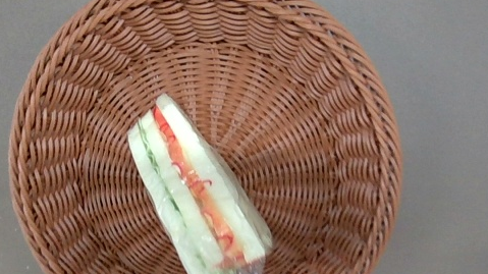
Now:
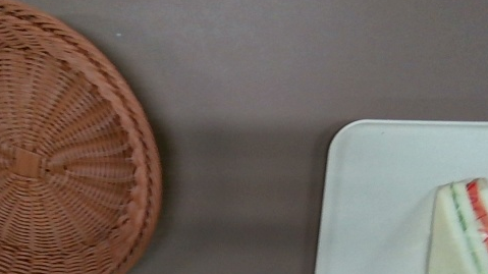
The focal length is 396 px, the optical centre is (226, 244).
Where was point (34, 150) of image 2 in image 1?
hidden
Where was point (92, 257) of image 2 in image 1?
out of view
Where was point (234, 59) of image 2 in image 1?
[470, 45]
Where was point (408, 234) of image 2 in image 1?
out of view
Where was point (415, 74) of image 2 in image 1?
out of view
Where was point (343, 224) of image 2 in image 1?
out of view
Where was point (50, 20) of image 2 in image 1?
out of view
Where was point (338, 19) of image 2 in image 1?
out of view
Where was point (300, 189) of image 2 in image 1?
out of view
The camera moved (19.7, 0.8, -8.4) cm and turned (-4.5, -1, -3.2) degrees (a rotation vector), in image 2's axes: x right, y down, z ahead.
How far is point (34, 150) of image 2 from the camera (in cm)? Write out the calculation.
Same point in image 1: hidden, so can't triangulate
Depth ≈ 40.9 cm
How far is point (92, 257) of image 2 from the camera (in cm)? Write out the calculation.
Same point in image 1: out of view, so can't triangulate
Depth ≈ 44.4 cm
